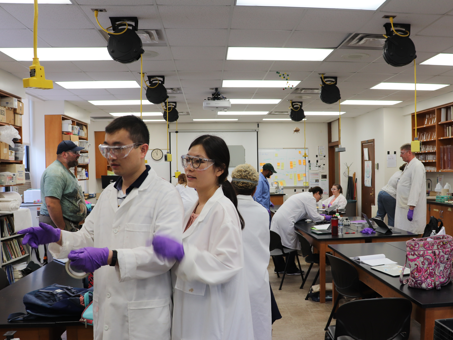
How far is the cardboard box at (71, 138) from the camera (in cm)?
769.1
